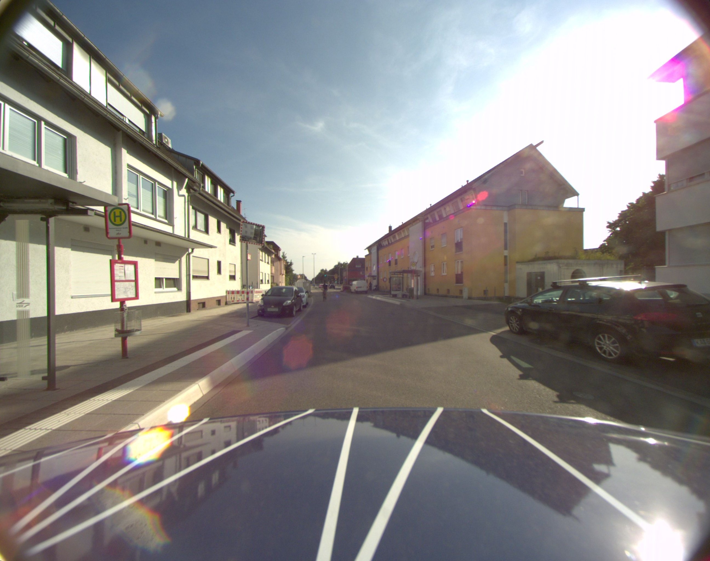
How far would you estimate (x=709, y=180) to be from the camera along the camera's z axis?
8136 mm

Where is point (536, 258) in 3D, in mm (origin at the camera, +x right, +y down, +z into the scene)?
(13658, -1864, 18886)

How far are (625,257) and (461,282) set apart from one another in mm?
15519

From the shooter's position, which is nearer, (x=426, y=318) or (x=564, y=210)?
(x=426, y=318)

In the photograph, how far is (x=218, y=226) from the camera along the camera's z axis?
16.9m

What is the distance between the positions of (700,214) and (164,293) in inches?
792

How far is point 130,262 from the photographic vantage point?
8.92 m

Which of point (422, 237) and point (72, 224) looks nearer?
point (72, 224)

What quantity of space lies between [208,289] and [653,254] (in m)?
35.1

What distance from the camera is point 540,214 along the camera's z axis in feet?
67.3

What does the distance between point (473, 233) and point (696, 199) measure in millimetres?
12066

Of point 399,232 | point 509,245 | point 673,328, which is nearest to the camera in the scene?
point 673,328

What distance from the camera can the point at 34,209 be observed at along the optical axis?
294cm

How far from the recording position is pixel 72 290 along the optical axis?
6983 mm

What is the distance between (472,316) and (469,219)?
39.9ft

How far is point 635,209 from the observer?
23117 millimetres

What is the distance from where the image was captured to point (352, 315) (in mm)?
13126

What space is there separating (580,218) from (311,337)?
2562 cm

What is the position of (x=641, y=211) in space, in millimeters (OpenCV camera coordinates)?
(26162, -6540, 22851)

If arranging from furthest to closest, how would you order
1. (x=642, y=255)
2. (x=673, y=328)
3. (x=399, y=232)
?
(x=399, y=232) > (x=642, y=255) > (x=673, y=328)

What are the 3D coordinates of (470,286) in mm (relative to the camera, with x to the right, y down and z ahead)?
(9365, 308, 20484)

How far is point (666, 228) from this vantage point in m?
9.19
